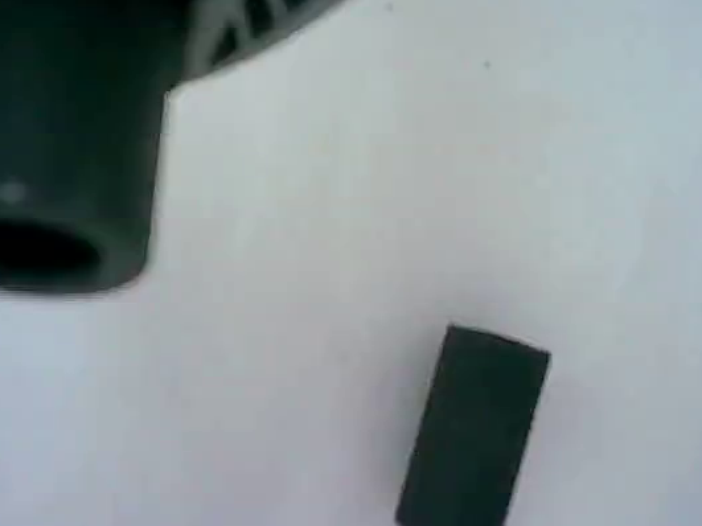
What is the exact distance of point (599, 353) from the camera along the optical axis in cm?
22.6

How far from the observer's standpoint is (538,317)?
22.8cm

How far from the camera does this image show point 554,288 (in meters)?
0.229

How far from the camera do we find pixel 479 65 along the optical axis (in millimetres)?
236

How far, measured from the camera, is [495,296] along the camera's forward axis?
9.03 inches

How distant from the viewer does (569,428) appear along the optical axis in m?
0.225

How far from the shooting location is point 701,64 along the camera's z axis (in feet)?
0.764

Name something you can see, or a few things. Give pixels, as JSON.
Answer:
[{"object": "black held sleeve", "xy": [39, 130]}]
